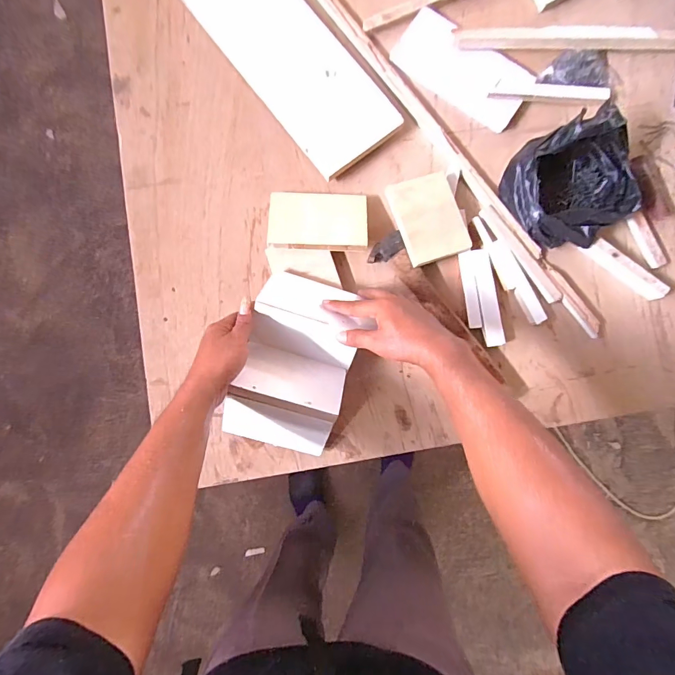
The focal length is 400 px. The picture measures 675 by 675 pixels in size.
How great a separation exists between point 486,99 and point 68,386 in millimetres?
1332

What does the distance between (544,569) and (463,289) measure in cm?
38.5

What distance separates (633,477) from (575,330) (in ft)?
3.229

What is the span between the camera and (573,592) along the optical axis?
0.307m

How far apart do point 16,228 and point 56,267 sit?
0.161 meters

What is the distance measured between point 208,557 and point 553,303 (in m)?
1.185

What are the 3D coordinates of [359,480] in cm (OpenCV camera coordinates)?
(7.0, 45.9, 128.8)

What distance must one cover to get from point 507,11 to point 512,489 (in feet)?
2.445

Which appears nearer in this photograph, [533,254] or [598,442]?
[533,254]

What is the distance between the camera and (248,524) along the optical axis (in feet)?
4.081

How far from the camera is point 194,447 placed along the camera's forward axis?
0.428 metres

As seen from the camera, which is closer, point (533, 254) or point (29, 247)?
point (533, 254)

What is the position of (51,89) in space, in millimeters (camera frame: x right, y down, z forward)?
(-912, -791, 1261)

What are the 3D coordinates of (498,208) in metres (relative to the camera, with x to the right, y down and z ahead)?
(0.250, -0.200, 0.620)

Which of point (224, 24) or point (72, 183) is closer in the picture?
point (224, 24)

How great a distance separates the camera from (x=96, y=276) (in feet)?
4.199

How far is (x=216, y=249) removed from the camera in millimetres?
609

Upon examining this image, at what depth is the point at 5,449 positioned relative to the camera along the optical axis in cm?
118.0

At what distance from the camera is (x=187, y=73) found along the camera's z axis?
62.7cm

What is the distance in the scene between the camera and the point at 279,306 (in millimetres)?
529

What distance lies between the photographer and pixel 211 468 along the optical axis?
0.581 m
